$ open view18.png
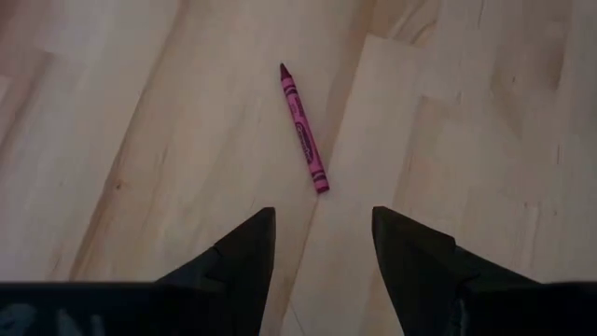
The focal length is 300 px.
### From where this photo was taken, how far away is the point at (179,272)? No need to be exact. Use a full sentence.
Measured from the camera, the point at (179,272) is 6 cm away.

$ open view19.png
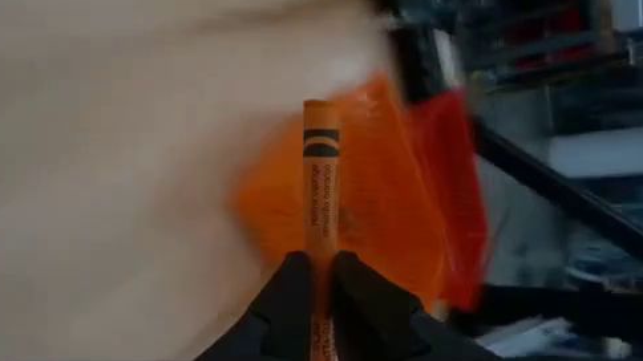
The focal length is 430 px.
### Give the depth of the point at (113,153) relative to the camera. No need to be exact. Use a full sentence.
The z-distance from the camera to the point at (113,153) is 17 cm.

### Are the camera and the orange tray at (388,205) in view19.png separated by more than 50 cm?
No.

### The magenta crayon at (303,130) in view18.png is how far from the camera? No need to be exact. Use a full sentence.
The camera is separated from the magenta crayon at (303,130) in view18.png by 20 cm.

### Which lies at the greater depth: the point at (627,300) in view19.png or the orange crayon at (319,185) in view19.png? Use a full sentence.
Seen from the camera, of the point at (627,300) in view19.png and the orange crayon at (319,185) in view19.png the further one is the point at (627,300) in view19.png.

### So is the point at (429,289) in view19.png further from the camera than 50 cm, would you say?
No.

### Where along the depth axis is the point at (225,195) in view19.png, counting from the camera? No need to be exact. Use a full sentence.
The camera is separated from the point at (225,195) in view19.png by 21 cm.

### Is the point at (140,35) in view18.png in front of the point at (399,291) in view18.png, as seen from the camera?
No.

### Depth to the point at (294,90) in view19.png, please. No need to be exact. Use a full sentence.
The point at (294,90) in view19.png has a depth from the camera of 27 cm.

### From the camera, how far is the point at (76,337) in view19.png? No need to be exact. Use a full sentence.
The estimated depth of the point at (76,337) in view19.png from the camera is 15 cm.

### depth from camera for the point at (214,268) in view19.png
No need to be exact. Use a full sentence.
From where the picture was taken, the point at (214,268) in view19.png is about 20 cm away.

